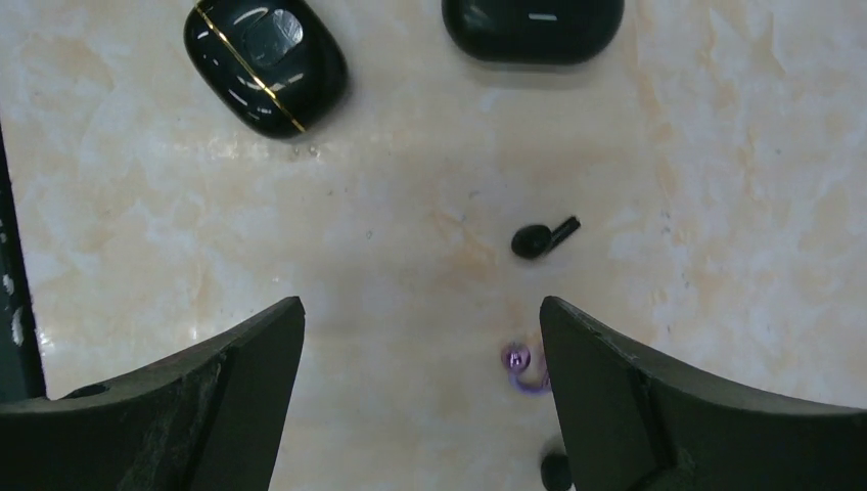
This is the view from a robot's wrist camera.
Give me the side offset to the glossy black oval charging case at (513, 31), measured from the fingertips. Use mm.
32 to the right
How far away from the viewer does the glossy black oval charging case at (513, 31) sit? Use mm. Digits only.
156
